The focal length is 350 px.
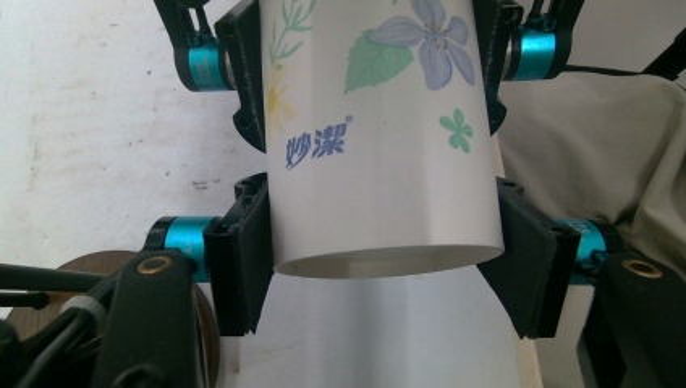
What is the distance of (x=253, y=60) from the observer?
93 mm

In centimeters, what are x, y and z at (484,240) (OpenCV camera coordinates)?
(2.6, 0.9, 6.5)

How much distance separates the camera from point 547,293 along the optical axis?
0.212 ft

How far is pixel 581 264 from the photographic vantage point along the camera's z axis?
6.9 cm

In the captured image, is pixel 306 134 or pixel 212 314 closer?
pixel 306 134

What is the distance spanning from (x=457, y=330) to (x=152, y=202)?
0.583 ft

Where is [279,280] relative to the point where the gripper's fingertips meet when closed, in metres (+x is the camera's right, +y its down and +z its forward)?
(-0.043, 0.038, 0.071)

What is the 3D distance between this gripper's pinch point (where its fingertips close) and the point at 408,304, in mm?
88

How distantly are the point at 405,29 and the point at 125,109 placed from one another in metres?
0.205

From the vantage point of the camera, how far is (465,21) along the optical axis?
72mm

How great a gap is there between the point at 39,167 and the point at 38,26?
9.9cm

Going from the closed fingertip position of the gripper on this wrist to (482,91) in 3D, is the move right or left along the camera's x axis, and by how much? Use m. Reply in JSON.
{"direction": "right", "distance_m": 0.020}

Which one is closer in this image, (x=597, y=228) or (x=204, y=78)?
(x=597, y=228)

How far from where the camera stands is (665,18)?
0.939 meters

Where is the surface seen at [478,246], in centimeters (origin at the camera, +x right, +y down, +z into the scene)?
(2.5, 1.0, 6.5)

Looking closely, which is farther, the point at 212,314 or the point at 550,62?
the point at 212,314

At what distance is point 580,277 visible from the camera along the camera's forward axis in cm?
6.9

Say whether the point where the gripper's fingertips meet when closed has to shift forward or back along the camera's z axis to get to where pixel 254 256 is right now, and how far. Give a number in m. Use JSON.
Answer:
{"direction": "back", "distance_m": 0.043}

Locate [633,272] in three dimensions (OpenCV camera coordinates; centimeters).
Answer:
(5.2, 1.4, 6.2)

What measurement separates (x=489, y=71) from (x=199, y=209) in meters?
0.163

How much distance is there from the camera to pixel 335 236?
0.061 m

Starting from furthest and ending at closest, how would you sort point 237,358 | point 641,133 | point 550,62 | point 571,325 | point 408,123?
point 641,133, point 571,325, point 237,358, point 550,62, point 408,123

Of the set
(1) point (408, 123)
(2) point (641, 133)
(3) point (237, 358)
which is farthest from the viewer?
(2) point (641, 133)

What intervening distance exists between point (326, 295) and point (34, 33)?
0.249m

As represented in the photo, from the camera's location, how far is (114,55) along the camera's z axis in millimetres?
220

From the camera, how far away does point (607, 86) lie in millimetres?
368

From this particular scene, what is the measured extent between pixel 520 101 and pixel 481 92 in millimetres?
330
